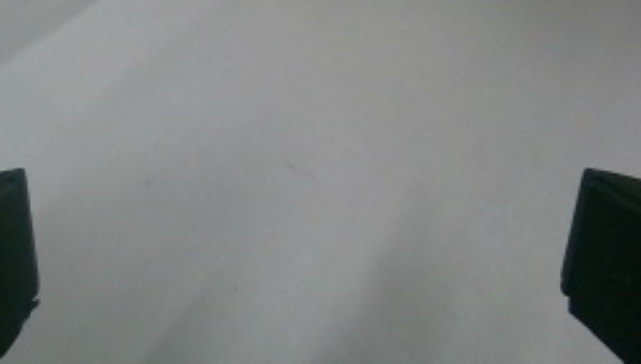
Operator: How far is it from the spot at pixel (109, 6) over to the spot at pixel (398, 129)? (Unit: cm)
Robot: The distance is about 11.1 centimetres.
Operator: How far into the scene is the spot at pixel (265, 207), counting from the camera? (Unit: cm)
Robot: The depth is 15.3 centimetres.
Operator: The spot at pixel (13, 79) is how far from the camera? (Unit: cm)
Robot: Looks like 16.0 centimetres.
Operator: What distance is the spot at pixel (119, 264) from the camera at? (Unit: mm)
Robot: It's roughly 135 millimetres from the lens.
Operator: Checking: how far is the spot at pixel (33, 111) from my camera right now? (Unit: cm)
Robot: Looks like 15.5 centimetres.
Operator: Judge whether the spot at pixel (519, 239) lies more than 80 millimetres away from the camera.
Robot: yes
